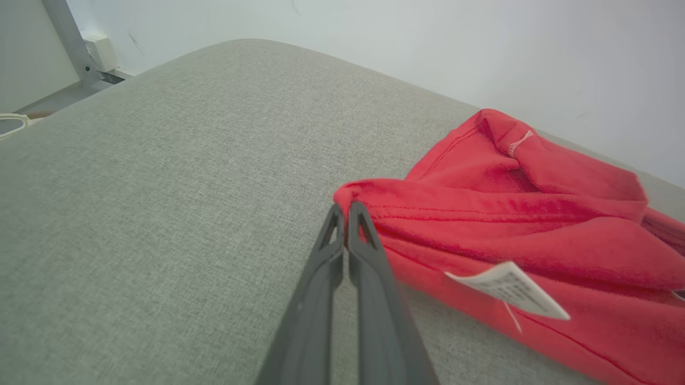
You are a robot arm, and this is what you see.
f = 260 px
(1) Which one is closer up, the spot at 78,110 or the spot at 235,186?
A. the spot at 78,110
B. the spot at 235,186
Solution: B. the spot at 235,186
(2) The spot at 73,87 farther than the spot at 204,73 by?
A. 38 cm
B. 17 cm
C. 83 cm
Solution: A. 38 cm
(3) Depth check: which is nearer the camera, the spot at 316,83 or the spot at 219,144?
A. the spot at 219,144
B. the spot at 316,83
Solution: A. the spot at 219,144
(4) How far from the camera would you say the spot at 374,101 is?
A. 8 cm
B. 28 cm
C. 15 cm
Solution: B. 28 cm
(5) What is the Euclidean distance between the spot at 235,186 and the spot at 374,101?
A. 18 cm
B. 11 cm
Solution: A. 18 cm
